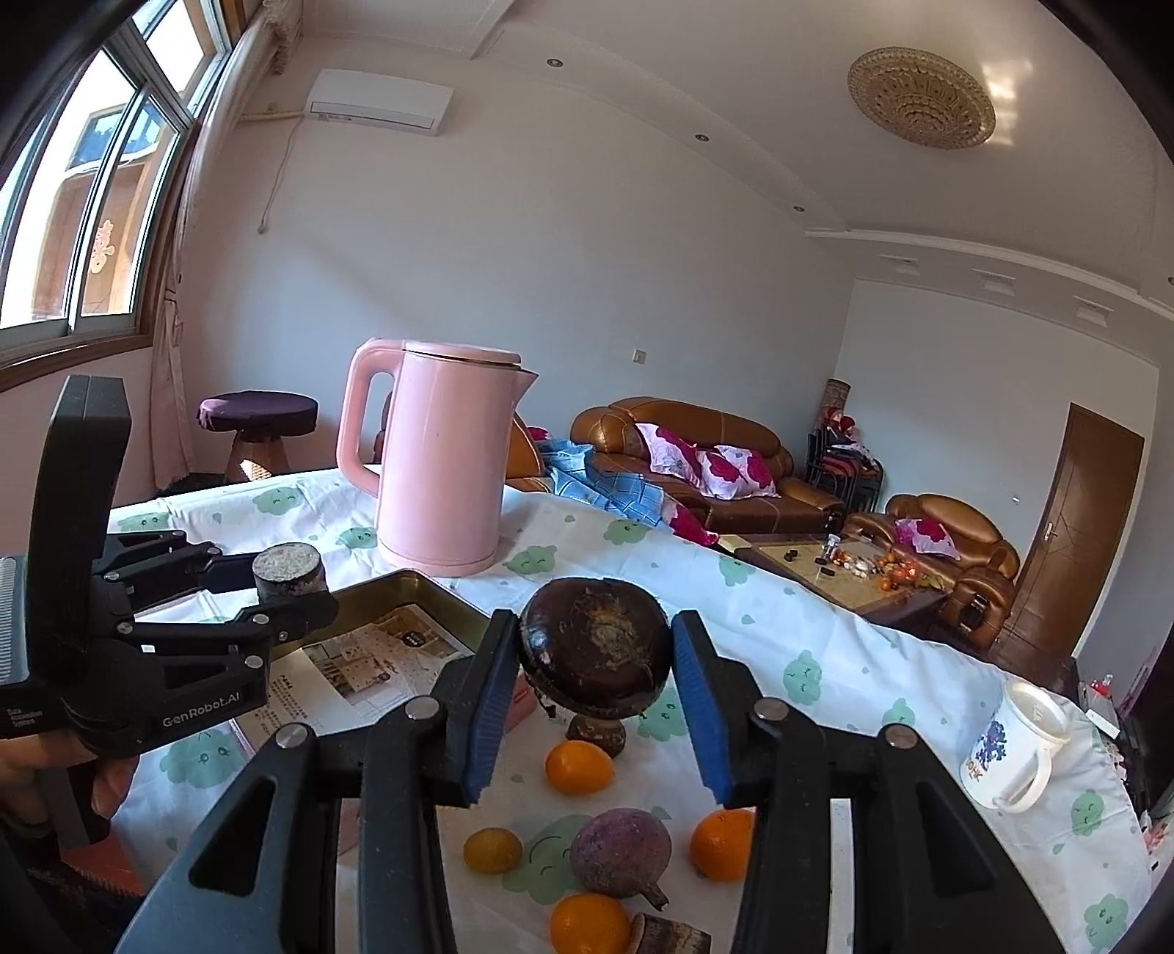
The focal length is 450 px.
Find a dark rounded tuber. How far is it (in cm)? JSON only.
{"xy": [596, 646], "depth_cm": 10.5}
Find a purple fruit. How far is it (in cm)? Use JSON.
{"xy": [621, 852], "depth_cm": 15.9}
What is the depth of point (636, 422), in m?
2.763
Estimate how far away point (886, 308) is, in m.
3.591
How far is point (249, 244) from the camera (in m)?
1.526
